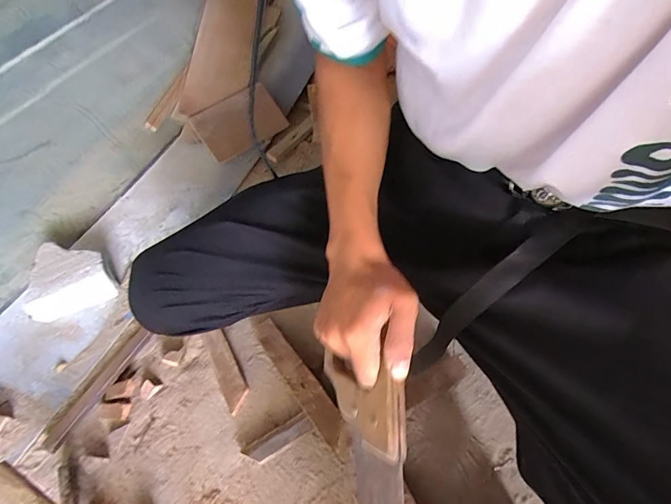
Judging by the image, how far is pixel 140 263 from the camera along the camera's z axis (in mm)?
465

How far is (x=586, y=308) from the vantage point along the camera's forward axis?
32.9 cm

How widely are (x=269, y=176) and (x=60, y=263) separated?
45.5 centimetres

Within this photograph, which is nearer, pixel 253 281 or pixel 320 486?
pixel 253 281

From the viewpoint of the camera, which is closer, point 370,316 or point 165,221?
point 370,316

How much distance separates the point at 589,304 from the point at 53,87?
1036 mm

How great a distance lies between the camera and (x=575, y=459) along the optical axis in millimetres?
276

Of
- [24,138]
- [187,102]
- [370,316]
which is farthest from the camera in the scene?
[187,102]

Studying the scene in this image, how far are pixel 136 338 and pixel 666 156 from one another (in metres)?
0.724

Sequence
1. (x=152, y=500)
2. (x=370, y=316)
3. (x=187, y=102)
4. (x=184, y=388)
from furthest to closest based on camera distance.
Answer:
(x=187, y=102), (x=184, y=388), (x=152, y=500), (x=370, y=316)

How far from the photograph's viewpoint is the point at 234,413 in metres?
0.599

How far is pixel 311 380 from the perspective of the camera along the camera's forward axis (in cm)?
59.8

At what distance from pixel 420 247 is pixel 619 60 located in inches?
10.98

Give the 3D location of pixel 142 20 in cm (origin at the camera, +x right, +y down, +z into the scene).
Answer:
(-50.5, -60.6, 101.4)

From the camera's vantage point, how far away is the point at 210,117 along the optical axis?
3.054 ft

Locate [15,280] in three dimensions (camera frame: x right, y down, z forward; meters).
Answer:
(-0.591, 0.052, 0.716)

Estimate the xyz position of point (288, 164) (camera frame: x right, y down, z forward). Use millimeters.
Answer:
(-113, -211, 937)

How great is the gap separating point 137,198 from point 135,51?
1.337 ft

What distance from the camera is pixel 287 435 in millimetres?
569

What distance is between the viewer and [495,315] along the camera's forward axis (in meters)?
0.364

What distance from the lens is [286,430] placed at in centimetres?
57.4

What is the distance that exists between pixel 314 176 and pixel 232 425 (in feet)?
1.310
